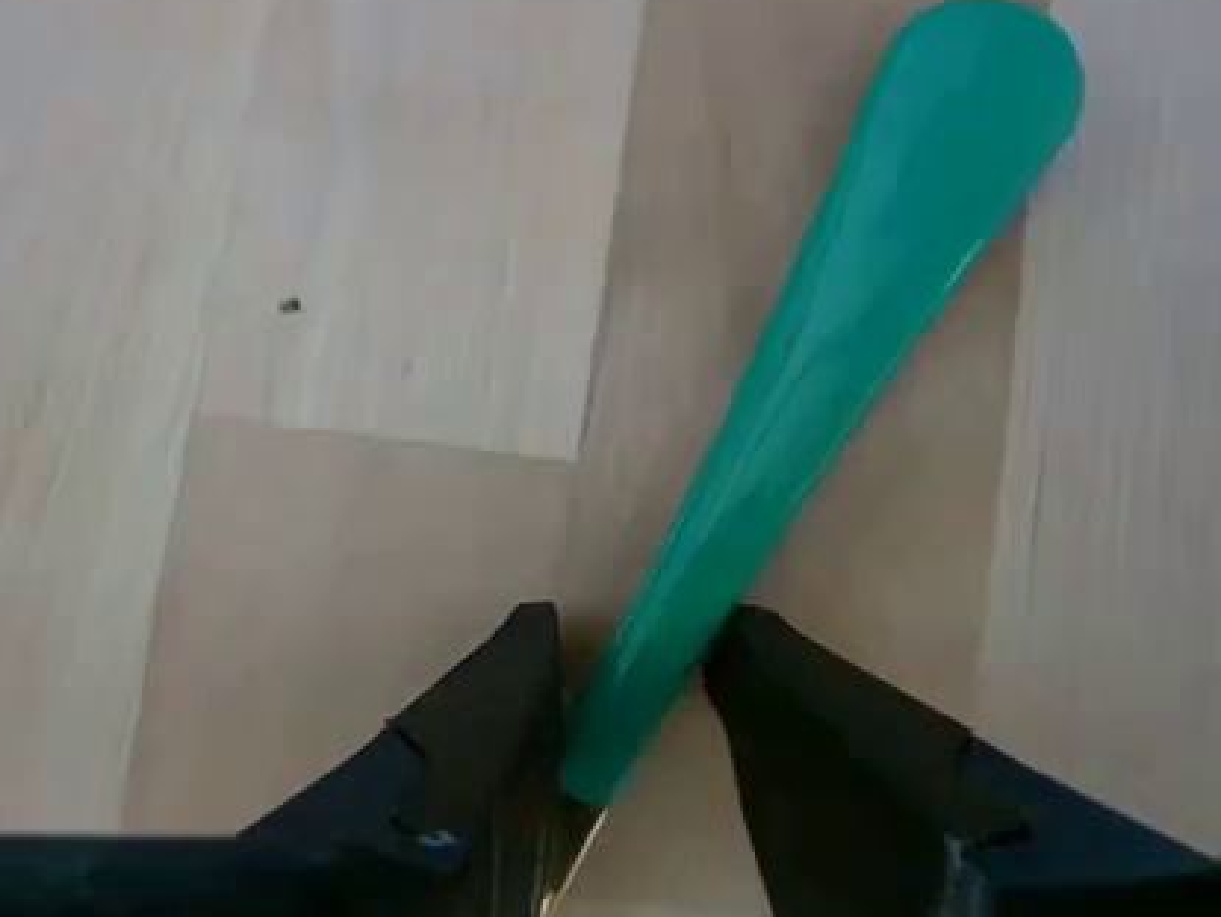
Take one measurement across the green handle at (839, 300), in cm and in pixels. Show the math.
Physical size ≈ 8.6 cm
Edges: (604, 652), (1033, 10)
Apparent size = sqrt((1033 - 604)^2 + (652 - 10)^2) = 772 px
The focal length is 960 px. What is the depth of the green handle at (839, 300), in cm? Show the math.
Distance from the camera = focal length * physical size / apparent size = 960 * 8.6 / 772 = 10.7 cm
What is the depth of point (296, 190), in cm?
11.4
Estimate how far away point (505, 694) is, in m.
0.082
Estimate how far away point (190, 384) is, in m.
0.114
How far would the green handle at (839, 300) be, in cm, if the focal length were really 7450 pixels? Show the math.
Distance from the camera = focal length * physical size / apparent size = 7450 * 8.6 / 772 = 83.0 cm
